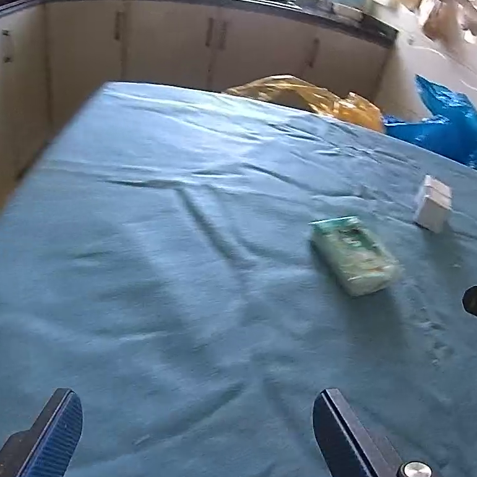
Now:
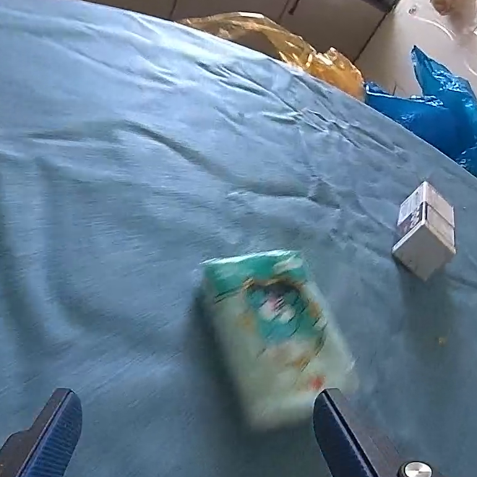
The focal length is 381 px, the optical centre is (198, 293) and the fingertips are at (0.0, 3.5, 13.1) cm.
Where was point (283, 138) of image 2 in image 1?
[334, 164]
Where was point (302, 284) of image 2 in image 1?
[363, 230]
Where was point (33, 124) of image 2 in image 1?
[189, 166]
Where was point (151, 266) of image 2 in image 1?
[283, 230]
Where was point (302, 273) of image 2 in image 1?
[362, 225]
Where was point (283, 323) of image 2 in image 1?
[358, 246]
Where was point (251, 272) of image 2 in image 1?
[335, 225]
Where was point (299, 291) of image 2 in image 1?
[363, 233]
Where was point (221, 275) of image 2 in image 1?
[320, 227]
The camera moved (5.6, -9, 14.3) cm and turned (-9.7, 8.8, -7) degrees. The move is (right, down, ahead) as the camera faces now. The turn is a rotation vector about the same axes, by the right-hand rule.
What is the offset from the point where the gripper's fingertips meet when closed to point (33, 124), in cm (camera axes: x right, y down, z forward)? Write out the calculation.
Same point in image 1: (189, 166)
Lens distortion: too large to triangulate
Estimated depth ≈ 19.6 cm
Right of the camera ≈ -9.9 cm
Down from the camera ≈ -10.1 cm
Offset = (right, down, depth) − fingertips = (-9.9, -10.1, 19.6) − (0.0, 3.5, 13.1) = (-9.9, -13.6, 6.5) cm
Between the fingers? no
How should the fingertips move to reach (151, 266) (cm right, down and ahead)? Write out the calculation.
Same point in image 1: (283, 230)
Lens distortion: small
Without the rotation = (283, 230) rotated by (9.7, -8.8, 7) degrees = (236, 171)
Disparity in y = 171 − 266 = -95 px
Pixels from centre = 171 − 293 = -122 px
Depth = (focal length × move down − pixels from centre × move ahead) / disparity = (381 × (-9) − (-122) × 14.3) / (-95) = (-3429 − (-1744.6)) / (-95) = -1684.4 / (-95) = 17.7 cm
Right of the camera = (x − centre x) × depth / focal length = (151 − 198) × 17.7 / 381 = -2.2 cm
Down from the camera = (y − centre y) × depth / focal length = (266 − 293) × 17.7 / 381 = -1.3 cm
Offset = (right, down, depth) − fingertips = (-2.2, -1.3, 17.7) − (0.0, 3.5, 13.1) = (-2.2, -4.8, 4.6) cm
Between the fingers? no
